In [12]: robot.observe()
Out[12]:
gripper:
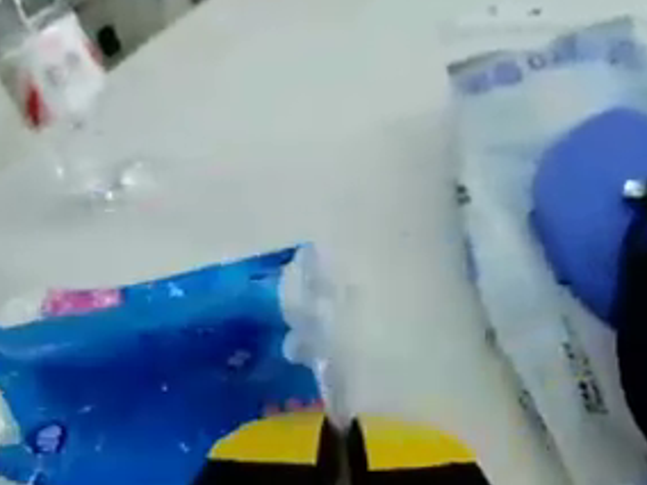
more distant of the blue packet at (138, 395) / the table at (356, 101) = The table.
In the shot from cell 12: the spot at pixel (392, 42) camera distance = 309 millimeters.
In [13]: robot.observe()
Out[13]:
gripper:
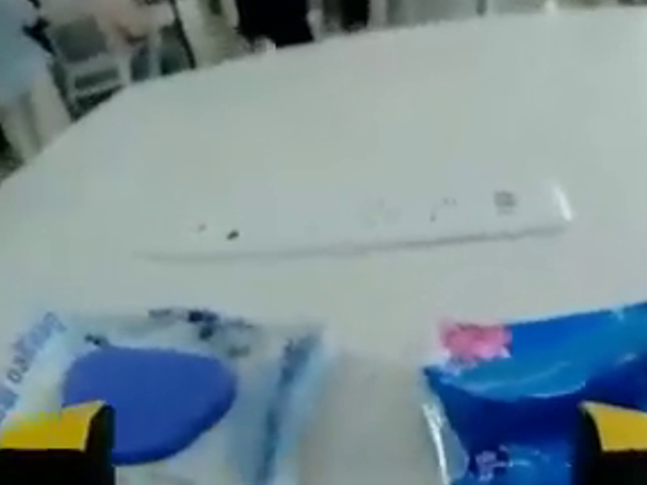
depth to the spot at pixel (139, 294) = 323 millimeters.
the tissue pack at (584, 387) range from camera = 148 millimeters.
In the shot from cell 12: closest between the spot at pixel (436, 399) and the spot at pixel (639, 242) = The spot at pixel (639, 242).
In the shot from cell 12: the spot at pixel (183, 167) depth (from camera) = 275 millimeters.
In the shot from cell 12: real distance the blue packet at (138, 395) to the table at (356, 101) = 191 millimeters.
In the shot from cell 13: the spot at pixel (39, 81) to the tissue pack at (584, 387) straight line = 2949 millimeters.
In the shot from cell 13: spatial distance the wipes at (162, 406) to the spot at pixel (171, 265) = 143 millimeters.
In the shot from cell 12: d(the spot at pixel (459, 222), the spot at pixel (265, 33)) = 336 millimeters.
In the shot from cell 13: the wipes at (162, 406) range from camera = 220 millimeters.
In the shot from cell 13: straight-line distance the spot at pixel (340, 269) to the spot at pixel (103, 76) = 2757 millimeters.
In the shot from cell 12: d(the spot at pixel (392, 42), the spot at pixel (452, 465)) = 287 millimeters.
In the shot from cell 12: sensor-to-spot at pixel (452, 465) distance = 89 millimeters.
